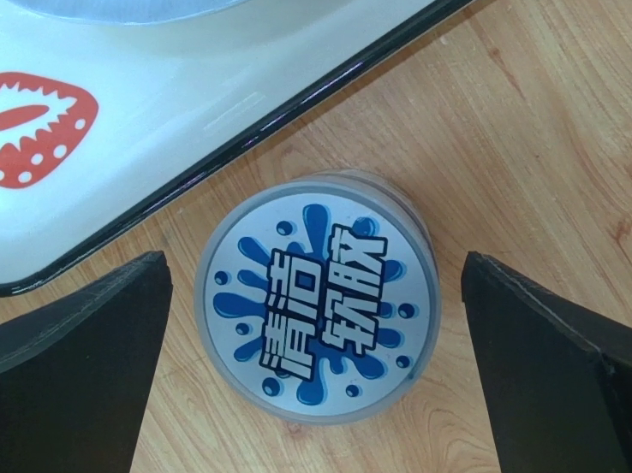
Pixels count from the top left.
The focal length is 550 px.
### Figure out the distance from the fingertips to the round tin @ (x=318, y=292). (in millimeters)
11 mm

